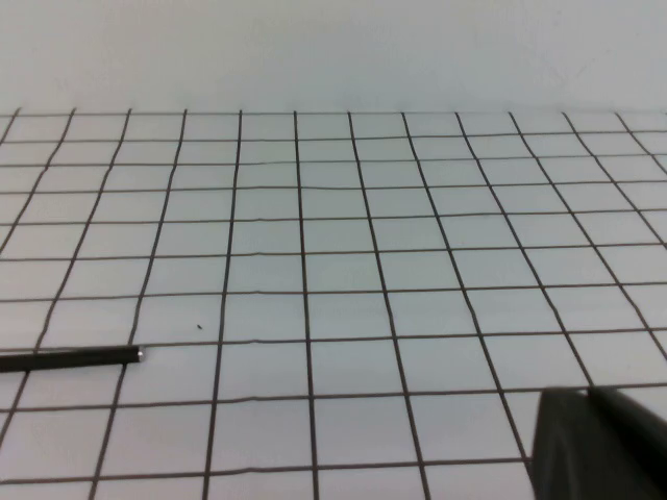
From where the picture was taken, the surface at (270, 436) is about 31.9 centimeters away.
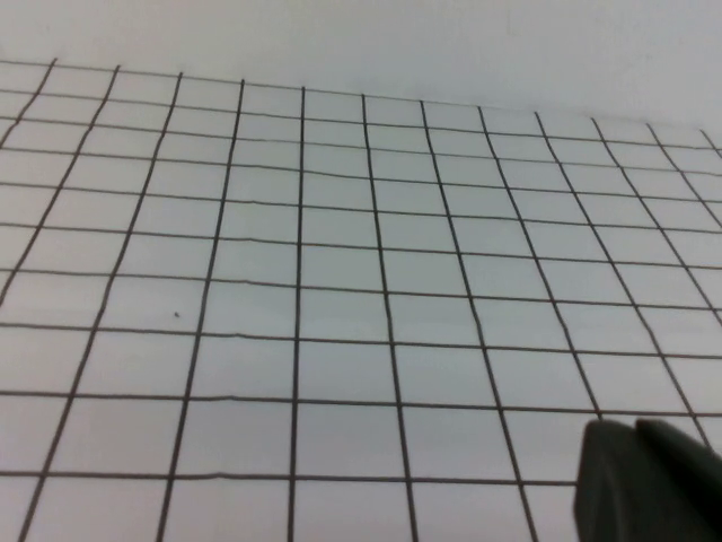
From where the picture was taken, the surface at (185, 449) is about 30.2 centimeters away.
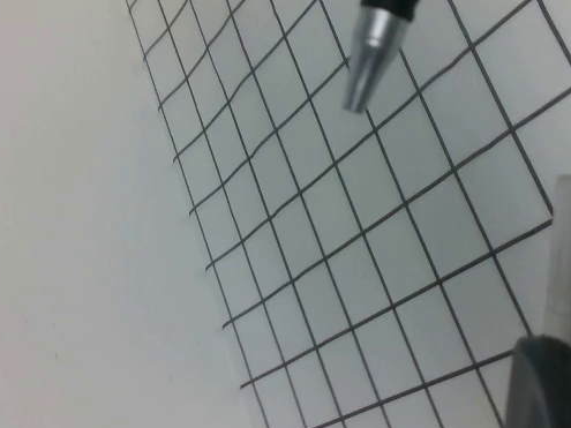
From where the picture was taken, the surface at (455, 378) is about 43.0 centimeters away.
